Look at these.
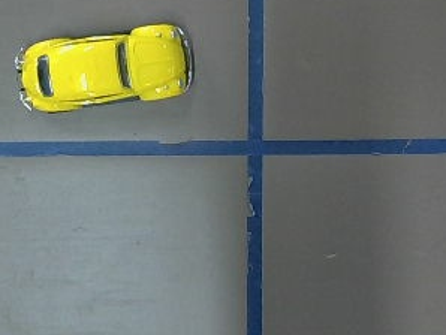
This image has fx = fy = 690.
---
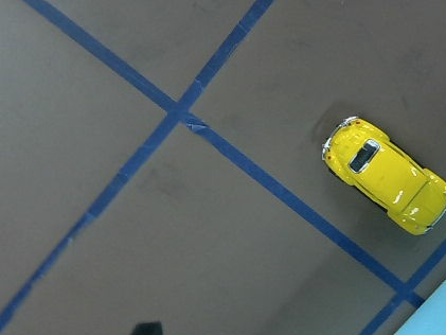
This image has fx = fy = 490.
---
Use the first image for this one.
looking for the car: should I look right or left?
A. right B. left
B.

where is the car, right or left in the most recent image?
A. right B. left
A.

